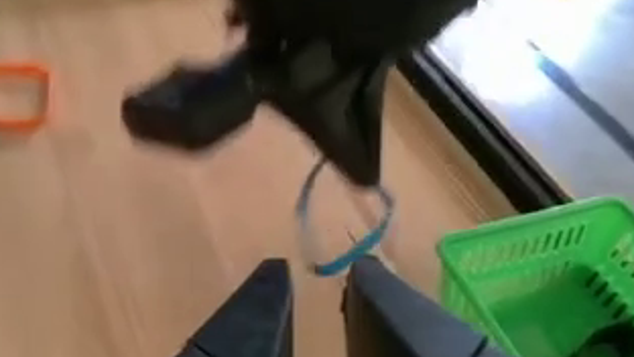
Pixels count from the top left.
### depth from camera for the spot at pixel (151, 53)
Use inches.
18.2 in.

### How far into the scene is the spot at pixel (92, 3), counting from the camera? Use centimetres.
49.8 cm.

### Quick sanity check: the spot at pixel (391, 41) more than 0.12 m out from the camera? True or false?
True.

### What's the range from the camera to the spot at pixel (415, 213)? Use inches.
15.5 in.

